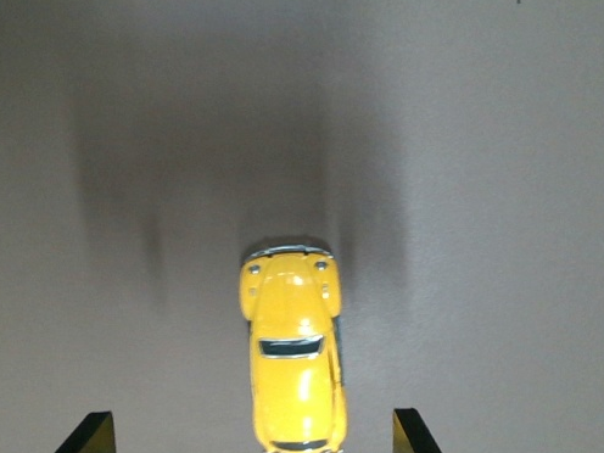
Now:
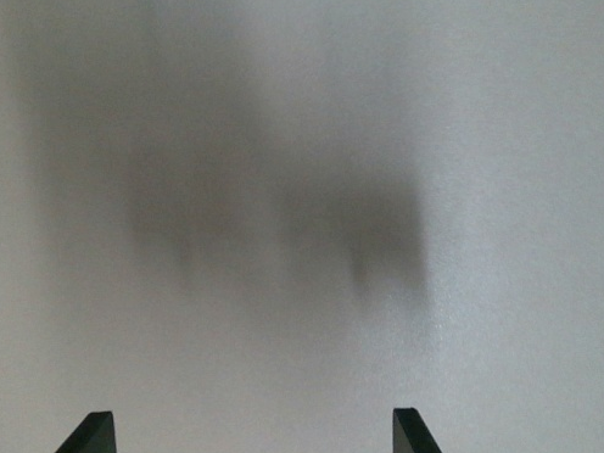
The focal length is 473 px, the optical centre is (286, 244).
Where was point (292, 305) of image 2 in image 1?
out of view
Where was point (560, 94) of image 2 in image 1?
[556, 393]
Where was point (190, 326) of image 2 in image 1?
out of view
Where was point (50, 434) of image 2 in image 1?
out of view
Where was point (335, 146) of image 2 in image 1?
hidden
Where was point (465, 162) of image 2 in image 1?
[456, 443]
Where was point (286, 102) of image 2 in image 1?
hidden
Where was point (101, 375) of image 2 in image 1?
out of view
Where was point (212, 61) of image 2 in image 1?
[200, 313]
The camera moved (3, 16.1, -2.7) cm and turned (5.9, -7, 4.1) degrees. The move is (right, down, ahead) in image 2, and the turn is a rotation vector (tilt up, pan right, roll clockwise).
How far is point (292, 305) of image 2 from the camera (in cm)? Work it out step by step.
Match in image 1: out of view, so can't triangulate
Depth by eye: about 26.3 cm
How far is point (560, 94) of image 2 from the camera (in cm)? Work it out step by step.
Match in image 1: (556, 393)
Lens distortion: small
Corrected for the turn = (556, 393) rotated by (-5.9, 7, -4.1) degrees = (665, 440)
Parallax in y = 440 - 94 = 346 px
Pixels from centre = 440 - 244 = 196 px
Depth = (focal length * move down - pixels from centre * move ahead) / parallax = (473 * 16.1 - 196 * (-2.7)) / 346 = (7615.3 - (-529.2)) / 346 = 8144.5 / 346 = 23.5 cm
